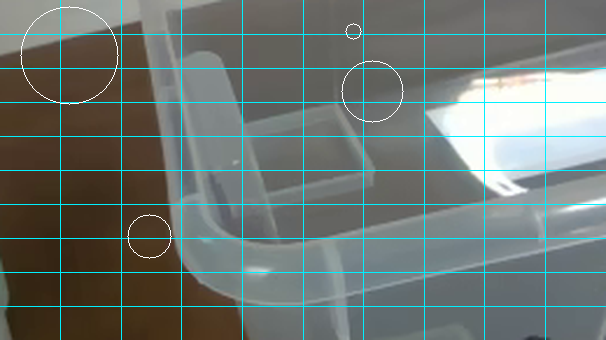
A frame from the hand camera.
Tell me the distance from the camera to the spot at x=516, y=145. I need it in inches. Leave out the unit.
15.9
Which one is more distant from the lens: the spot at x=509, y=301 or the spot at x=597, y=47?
spot at x=597, y=47
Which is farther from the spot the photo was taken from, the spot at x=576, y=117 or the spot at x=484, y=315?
spot at x=576, y=117
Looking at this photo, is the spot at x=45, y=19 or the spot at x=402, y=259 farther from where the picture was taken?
spot at x=45, y=19
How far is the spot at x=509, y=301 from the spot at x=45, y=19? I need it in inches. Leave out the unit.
18.9
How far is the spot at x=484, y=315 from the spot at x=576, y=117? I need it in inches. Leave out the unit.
9.6
